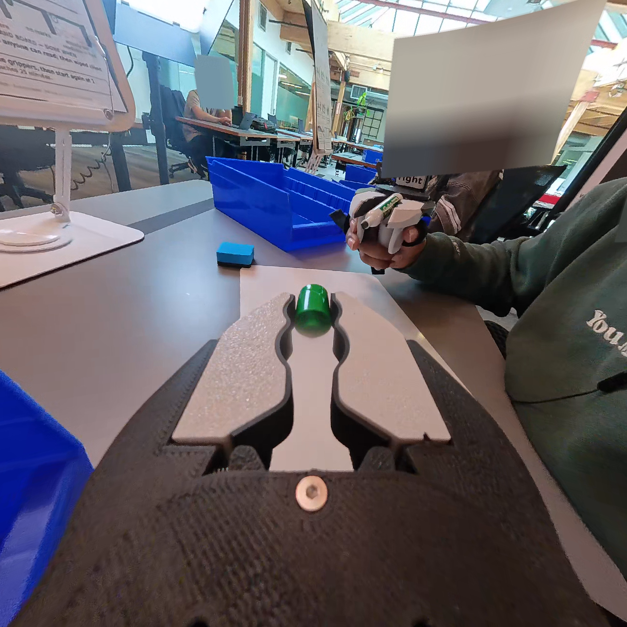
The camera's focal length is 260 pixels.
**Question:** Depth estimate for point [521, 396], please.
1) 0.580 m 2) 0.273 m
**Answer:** 2

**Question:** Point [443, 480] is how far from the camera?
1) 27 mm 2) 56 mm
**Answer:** 2

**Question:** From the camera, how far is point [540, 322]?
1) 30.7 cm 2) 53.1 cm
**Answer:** 1

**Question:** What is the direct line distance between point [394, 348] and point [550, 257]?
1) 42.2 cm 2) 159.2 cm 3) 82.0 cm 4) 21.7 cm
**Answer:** 1

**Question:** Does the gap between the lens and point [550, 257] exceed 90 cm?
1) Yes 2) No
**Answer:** 2

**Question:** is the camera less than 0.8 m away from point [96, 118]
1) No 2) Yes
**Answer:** 2

